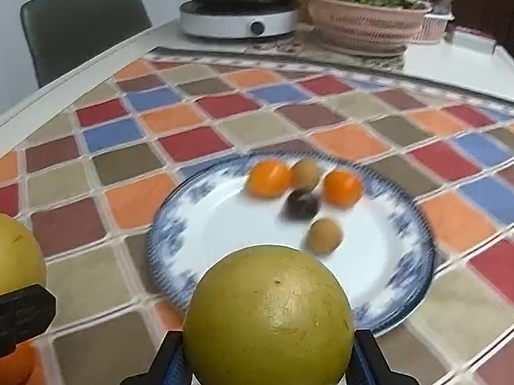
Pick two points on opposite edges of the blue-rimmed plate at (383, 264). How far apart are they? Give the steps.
Physical size ≈ 21.6 cm
Edge pixels: (153, 222), (434, 253)
Apparent size = √((434 − 153)² + (253 − 222)²) = 283 px
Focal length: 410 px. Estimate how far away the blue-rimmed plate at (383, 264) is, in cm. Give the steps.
Depth = focal length × physical size ÷ apparent size = 410 × 21.6 ÷ 283 = 31.3 cm
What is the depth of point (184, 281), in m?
0.27
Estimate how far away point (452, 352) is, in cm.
24.0
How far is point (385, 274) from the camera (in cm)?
28.2
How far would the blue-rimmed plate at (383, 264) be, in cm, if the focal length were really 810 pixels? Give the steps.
Depth = focal length × physical size ÷ apparent size = 810 × 21.6 ÷ 283 = 61.8 cm
